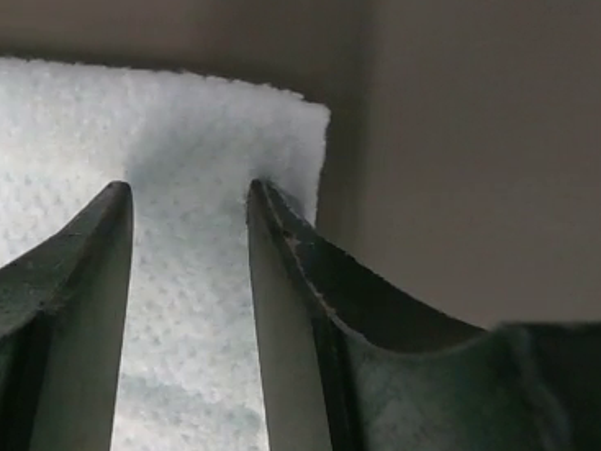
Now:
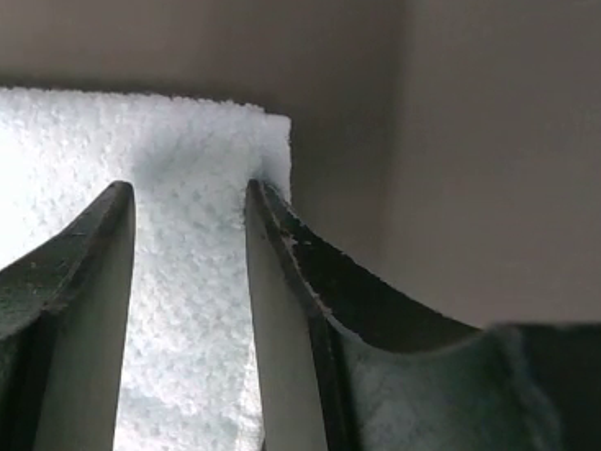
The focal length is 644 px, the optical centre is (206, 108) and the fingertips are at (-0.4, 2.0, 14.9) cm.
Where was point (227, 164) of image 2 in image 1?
[255, 152]
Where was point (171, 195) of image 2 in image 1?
[192, 179]
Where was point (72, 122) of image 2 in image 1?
[97, 100]
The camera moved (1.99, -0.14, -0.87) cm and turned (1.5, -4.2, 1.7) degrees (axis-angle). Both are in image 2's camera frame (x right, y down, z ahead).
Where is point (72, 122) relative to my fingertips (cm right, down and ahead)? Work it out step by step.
Match in image 1: (97, 100)
Lens distortion: small
Corrected for the turn = (97, 100) rotated by (-1.5, 4.2, -1.7) degrees = (145, 119)
Shift in x = 145 - 72 = 73 px
Pixels from centre = 145 - 206 = -61 px
Depth = (focal length * move right - pixels from centre * move ahead) / shift = (644 * 1.99 - (-61) * (-0.87)) / 73 = (1281.56 - 53.07) / 73 = 1228.49 / 73 = 16.8 cm
Right of the camera = (x - centre x) * depth / focal length = (72 - 206) * 16.8 / 644 = -3.5 cm
Down from the camera = (y - centre y) * depth / focal length = (122 - 108) * 16.8 / 644 = 0.4 cm
Offset = (right, down, depth) - fingertips = (-3.5, 0.4, 16.8) - (-0.4, 2.0, 14.9) = (-3.1, -1.6, 1.9) cm
Would the fingertips close on that exact spot? no
